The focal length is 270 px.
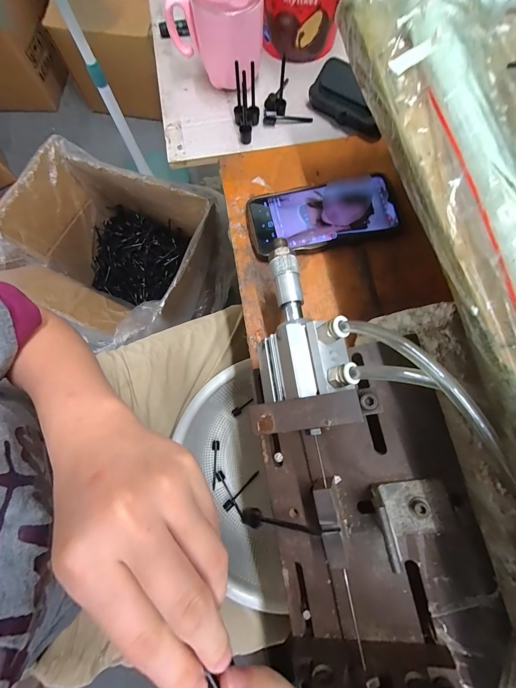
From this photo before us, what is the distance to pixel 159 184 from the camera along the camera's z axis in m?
0.654

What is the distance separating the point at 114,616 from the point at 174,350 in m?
0.354

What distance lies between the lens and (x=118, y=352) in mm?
442

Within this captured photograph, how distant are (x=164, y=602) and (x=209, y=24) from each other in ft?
1.640

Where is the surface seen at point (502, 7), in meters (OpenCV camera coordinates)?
(0.164, -0.226, 0.184)

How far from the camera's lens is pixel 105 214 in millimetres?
912

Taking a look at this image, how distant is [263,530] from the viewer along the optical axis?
0.473m

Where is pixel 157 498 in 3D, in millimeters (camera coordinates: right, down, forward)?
(-46, 70, 125)

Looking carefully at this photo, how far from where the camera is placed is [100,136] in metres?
1.362

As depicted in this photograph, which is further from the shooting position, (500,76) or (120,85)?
(120,85)

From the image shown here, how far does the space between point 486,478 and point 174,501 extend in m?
0.224

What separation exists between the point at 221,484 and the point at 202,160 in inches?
20.84

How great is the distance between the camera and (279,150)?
346 mm

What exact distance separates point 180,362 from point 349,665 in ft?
1.201

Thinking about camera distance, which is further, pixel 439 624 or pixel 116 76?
pixel 116 76

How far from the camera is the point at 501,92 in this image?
0.168 m

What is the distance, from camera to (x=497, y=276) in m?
0.139

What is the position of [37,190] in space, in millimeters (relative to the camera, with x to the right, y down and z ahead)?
(-565, -393, 703)

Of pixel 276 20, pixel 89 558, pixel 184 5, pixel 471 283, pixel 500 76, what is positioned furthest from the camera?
pixel 276 20

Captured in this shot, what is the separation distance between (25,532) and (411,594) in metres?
0.281

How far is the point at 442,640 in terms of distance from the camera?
0.609ft

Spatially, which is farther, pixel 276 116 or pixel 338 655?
pixel 276 116

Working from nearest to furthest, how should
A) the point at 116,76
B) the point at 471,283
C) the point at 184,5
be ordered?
the point at 471,283 < the point at 184,5 < the point at 116,76
